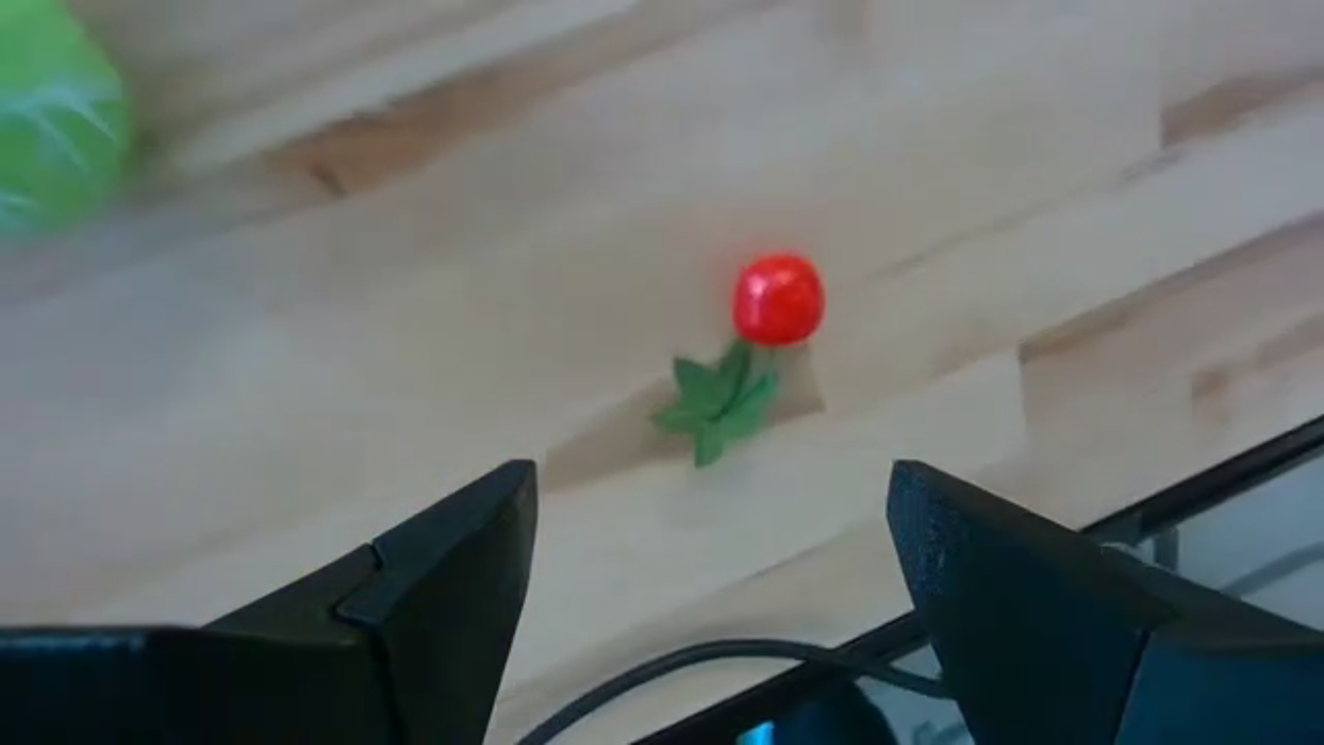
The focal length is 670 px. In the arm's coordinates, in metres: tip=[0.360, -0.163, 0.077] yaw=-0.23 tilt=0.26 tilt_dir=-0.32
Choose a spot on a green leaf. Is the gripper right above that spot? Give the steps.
Green leaf: at (718, 400)
Where the gripper would land: (623, 337)
Offset right in the image ≈ 0.029 m
Offset up in the image ≈ -0.022 m
Image right, in the arm's axes = (cos(yaw), sin(yaw)) = (cos(-0.23), sin(-0.23)) = (0.974, -0.228)
Image up, in the arm's axes = (-sin(yaw), cos(yaw)) = (0.228, 0.974)
Move = offset right * image right + offset up * image up = 0.029 * (0.974, -0.228) + (-0.022) * (0.228, 0.974) = (0.023, -0.028) m
New position = tip + move = (0.360, -0.163) + (0.023, -0.028) = (0.383, -0.191) m
Distance to move = sqrt(0.023^2 + (-0.028)^2) = 0.036 m
Lined up (within 0.02 m)? 0.036 >= 0.02, so no
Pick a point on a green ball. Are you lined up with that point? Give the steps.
Green ball: at (42, 114)
Where the gripper would land: (623, 337)
Offset right in the image ≈ -0.105 m
Offset up in the image ≈ 0.059 m
Image right, in the arm's axes = (cos(yaw), sin(yaw)) = (cos(-0.23), sin(-0.23)) = (0.974, -0.228)
Image up, in the arm's axes = (-sin(yaw), cos(yaw)) = (0.228, 0.974)
Move = offset right * image right + offset up * image up = -0.105 * (0.974, -0.228) + 0.059 * (0.228, 0.974) = (-0.089, 0.081) m
New position = tip + move = (0.360, -0.163) + (-0.089, 0.081) = (0.271, -0.082) m
Distance to move = sqrt((-0.089)^2 + 0.081^2) = 0.120 m
Lined up (within 0.02 m)? 0.120 >= 0.02, so no
